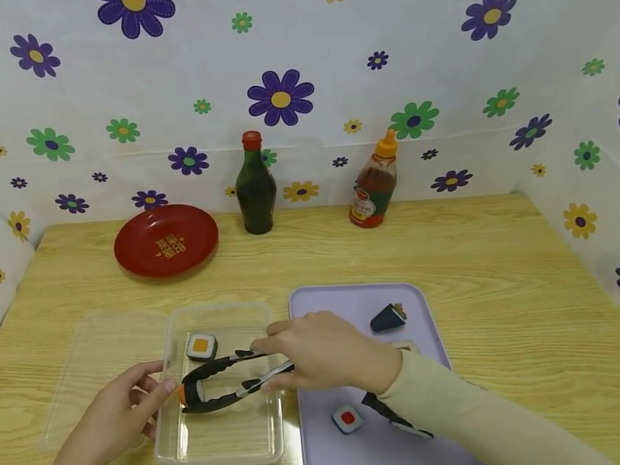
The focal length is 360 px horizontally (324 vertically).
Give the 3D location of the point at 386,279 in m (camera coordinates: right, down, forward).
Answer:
(0.128, 0.090, 0.655)

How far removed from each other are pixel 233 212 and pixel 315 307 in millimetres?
287

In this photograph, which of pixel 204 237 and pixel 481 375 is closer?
pixel 481 375

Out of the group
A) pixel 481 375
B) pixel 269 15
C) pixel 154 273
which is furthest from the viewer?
pixel 154 273

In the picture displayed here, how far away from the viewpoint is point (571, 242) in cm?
70.8

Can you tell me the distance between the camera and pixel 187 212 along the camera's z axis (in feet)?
2.30

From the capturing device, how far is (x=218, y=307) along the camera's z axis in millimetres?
582

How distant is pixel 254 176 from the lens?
61.2 centimetres

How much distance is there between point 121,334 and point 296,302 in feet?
0.96

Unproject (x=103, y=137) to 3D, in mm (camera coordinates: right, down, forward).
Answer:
(-339, -177, 561)

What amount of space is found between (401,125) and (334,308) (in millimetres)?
338

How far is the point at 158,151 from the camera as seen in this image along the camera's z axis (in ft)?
1.98

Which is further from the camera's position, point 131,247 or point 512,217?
point 512,217

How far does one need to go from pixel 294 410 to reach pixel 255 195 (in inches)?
14.80

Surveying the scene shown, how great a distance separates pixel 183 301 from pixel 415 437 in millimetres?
397

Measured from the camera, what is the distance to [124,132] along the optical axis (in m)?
0.56

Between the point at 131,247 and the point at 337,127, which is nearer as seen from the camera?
the point at 337,127

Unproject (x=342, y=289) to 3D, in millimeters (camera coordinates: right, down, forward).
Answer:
(54, 108, 638)

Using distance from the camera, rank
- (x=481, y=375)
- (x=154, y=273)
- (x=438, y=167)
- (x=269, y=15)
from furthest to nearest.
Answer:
(x=438, y=167) > (x=154, y=273) > (x=481, y=375) > (x=269, y=15)

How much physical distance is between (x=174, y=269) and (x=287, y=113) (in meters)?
0.36

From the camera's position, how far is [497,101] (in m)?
0.61

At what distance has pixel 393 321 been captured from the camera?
0.57 metres

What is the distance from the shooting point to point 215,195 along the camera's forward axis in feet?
2.33
